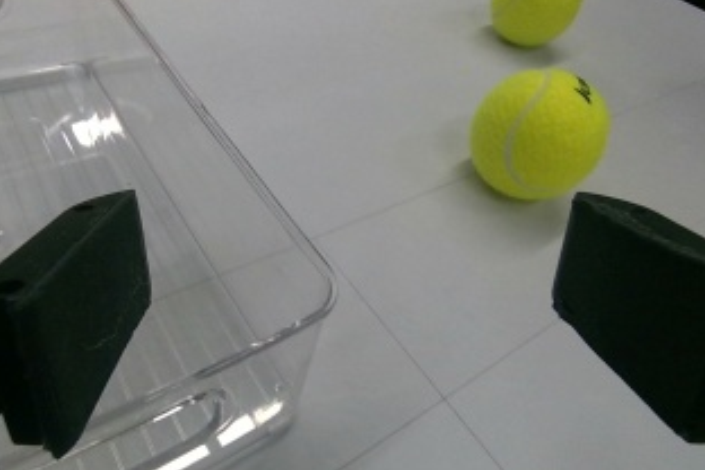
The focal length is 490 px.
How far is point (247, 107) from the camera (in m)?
0.288
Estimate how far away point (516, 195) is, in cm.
25.7
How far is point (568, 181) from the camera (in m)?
0.241
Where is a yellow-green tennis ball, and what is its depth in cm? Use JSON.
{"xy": [532, 12], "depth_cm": 36.0}
